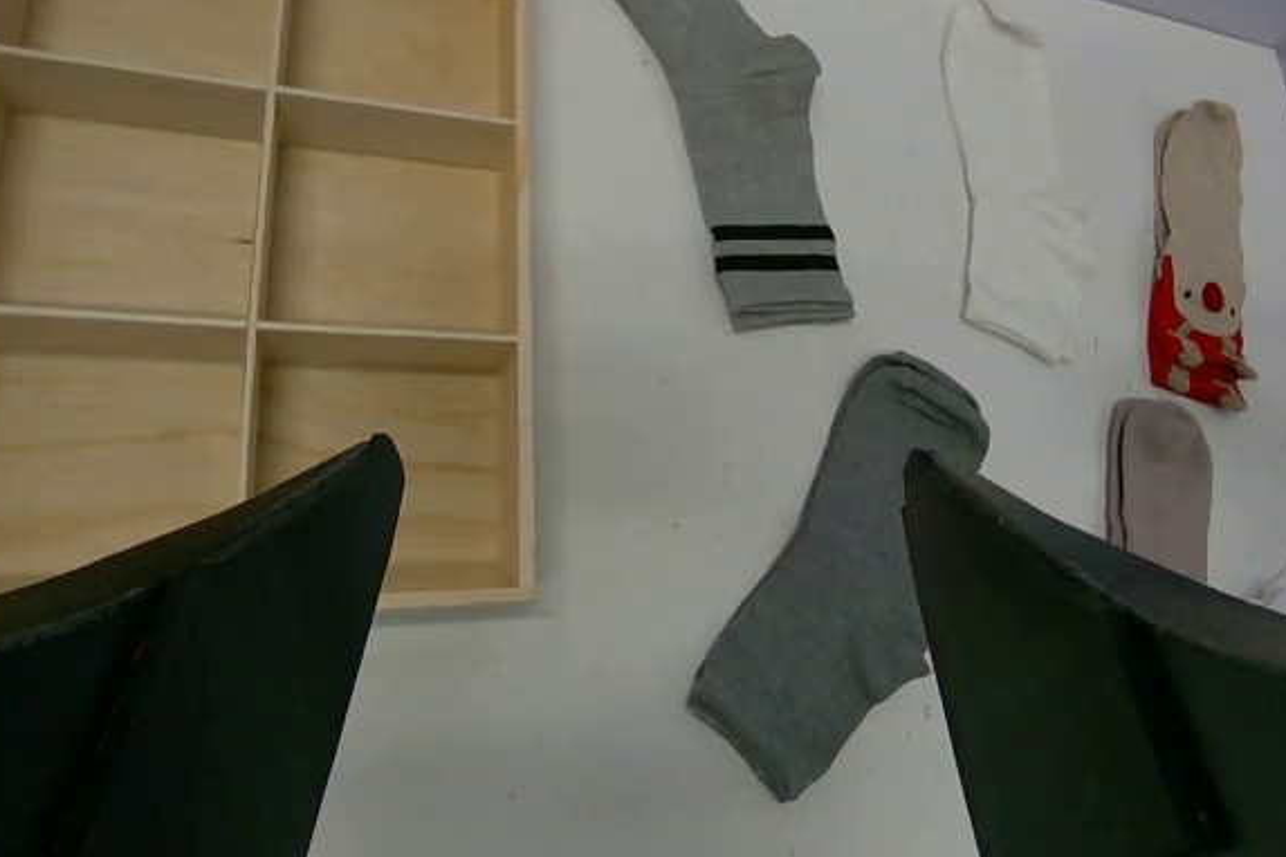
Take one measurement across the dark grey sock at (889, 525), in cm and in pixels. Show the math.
True span ≈ 23.6 cm
Opposite edges: (758, 772), (962, 388)
Span in the image = √((962 - 758)² + (772 - 388)²) = 435 px
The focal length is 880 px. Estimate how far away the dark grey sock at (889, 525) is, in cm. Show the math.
Distance from the camera = focal length × true span / span in the image = 880 × 23.6 / 435 = 47.7 cm
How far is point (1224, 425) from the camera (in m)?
0.61
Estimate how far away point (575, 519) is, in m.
0.42
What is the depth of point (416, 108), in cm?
40.3
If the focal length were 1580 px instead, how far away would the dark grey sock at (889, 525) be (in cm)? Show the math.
Distance from the camera = focal length × true span / span in the image = 1580 × 23.6 / 435 = 85.7 cm
